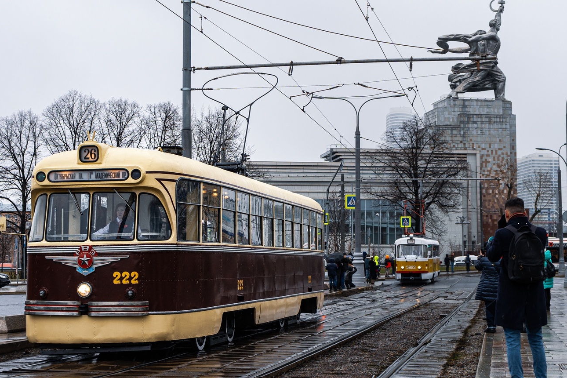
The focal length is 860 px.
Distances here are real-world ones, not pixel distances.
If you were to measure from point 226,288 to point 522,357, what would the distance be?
4792 mm

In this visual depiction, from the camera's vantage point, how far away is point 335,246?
3079 inches

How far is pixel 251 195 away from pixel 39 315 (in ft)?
15.9

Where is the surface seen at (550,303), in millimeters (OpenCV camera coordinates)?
(6920, 2973, 22285)

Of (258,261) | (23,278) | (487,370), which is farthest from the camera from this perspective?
(23,278)

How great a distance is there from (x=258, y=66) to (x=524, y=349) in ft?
32.3

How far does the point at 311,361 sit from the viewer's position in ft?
41.8

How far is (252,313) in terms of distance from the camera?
51.2ft

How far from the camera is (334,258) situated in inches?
1489

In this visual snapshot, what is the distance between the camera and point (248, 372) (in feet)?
36.5

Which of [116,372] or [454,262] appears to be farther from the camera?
[454,262]

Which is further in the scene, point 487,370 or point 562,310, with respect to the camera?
point 562,310

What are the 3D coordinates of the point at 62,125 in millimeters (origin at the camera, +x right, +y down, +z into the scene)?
(-13883, -3962, 54617)

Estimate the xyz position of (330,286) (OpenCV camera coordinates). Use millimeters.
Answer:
(2048, 4213, 37407)

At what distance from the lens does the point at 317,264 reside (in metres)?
20.8

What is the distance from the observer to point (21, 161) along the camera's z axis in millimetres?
54993

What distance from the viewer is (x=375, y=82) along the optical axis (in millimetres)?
28488

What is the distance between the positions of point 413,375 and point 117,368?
3901 millimetres

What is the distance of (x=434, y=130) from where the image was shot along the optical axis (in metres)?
69.8

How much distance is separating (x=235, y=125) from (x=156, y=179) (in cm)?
3849

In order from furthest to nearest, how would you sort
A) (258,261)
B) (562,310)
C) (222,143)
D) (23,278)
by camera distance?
1. (23,278)
2. (222,143)
3. (562,310)
4. (258,261)

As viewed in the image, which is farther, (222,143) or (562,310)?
(222,143)

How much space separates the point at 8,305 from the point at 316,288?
46.3ft
